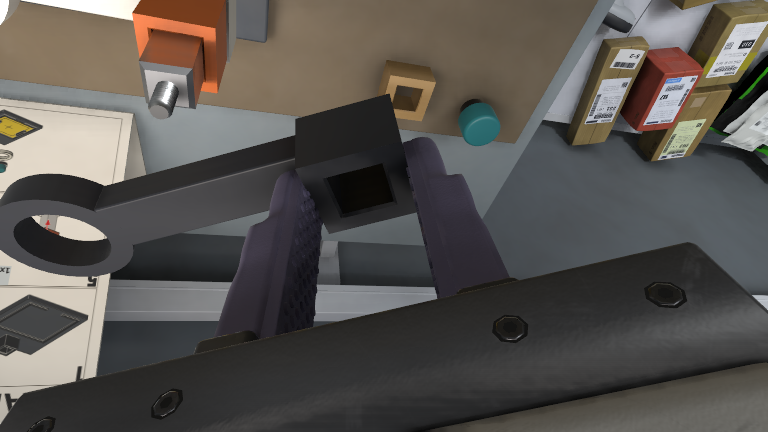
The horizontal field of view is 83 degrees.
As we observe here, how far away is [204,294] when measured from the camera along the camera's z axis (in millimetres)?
563

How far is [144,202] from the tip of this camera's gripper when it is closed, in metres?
0.077

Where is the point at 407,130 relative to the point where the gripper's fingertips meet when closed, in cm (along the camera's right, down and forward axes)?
(3.7, -9.1, 37.5)

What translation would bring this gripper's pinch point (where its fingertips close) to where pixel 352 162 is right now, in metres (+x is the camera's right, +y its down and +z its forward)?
(-0.002, -0.004, -0.017)

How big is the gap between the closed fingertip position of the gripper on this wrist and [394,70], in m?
0.312

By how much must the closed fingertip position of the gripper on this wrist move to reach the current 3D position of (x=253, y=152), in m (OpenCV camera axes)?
(-0.038, -0.010, 0.002)

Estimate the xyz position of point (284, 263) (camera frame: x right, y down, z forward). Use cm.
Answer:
(-2.4, 1.2, 10.6)

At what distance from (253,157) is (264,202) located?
1.8 cm

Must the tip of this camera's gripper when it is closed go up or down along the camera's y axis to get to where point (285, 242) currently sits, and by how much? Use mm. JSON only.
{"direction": "down", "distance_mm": 20}

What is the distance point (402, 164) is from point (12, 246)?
14.9 cm

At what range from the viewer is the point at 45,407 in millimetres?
68

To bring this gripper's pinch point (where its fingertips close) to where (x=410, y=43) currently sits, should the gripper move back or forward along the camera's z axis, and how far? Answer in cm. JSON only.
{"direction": "forward", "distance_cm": 28.3}

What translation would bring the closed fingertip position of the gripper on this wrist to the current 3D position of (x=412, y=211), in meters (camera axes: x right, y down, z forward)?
(0.018, 0.011, 0.004)

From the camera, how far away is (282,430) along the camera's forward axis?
0.180ft

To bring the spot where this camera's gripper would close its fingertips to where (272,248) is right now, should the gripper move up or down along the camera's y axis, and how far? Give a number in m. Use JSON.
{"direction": "down", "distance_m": 0.021}

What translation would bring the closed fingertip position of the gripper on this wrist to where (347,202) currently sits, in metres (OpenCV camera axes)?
(-0.005, 0.008, 0.005)

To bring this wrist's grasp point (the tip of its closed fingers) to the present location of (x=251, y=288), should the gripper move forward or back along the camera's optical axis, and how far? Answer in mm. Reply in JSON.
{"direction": "back", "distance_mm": 52}

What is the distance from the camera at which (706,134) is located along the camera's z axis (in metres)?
1.281

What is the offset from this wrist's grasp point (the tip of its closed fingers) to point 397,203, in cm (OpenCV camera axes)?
(1.3, 0.9, 0.0)
